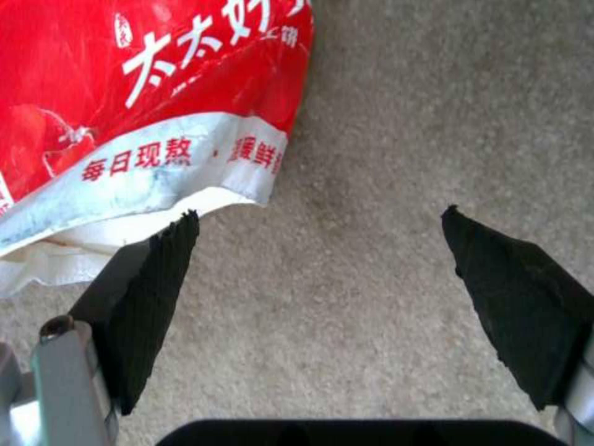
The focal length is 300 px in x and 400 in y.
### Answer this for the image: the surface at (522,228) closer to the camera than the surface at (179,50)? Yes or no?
No

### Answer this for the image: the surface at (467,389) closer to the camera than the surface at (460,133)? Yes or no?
No

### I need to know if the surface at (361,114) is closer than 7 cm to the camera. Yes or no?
No

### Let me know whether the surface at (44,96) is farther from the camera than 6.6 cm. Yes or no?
Yes

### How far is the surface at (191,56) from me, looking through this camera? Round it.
~13 cm

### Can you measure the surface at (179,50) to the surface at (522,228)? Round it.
~18 cm

